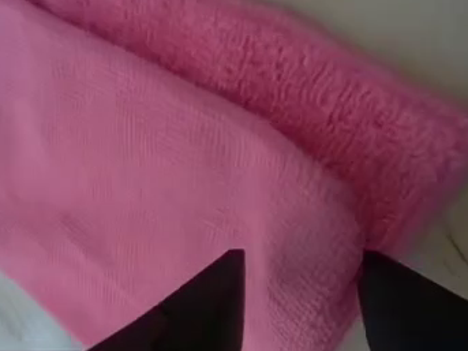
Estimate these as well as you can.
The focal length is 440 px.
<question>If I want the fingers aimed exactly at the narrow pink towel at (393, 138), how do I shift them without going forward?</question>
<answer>Right: 1.8 centimeters, then up: 3.3 centimeters</answer>
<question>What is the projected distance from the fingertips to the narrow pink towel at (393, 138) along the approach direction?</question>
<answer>0.5 centimeters</answer>
